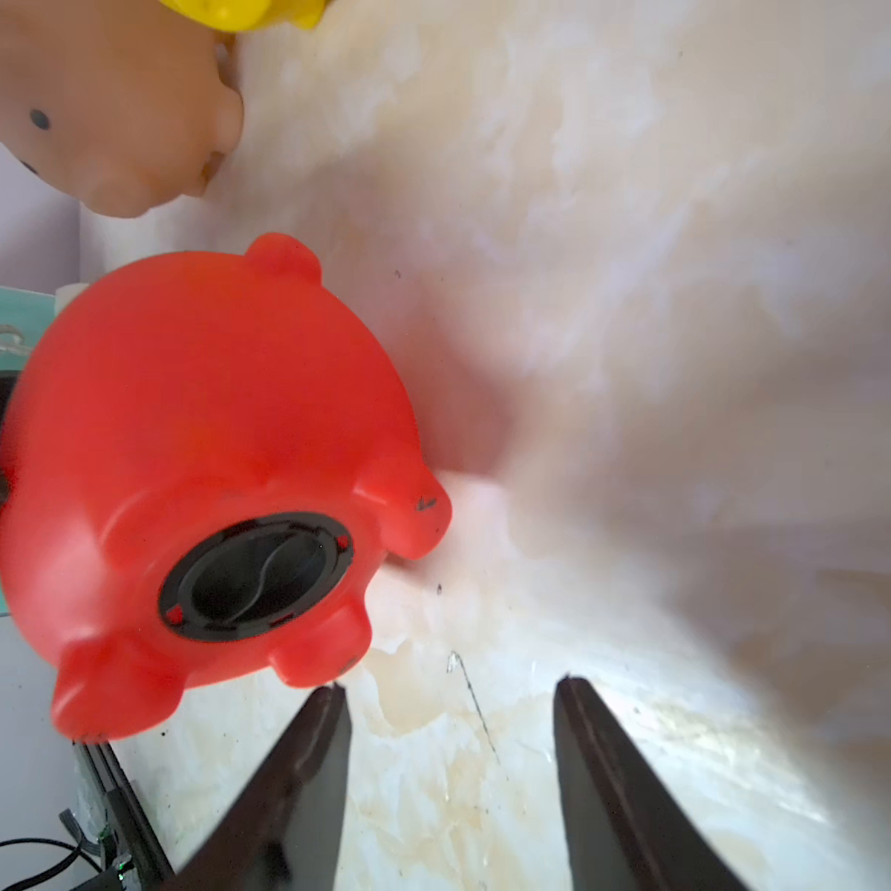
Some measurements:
Input: Lateral offset direction of the peach-tan plastic piggy bank located at x=90, y=82 relative to the TCP: left or right?
Output: left
Input: Quick check: fingertips to the peach-tan plastic piggy bank located at x=90, y=82, along the approach axis, how far? [centimetres] Number only.
Output: 18.2
Input: you need to point at the peach-tan plastic piggy bank located at x=90, y=82 - up or down in your camera picture?
Output: up
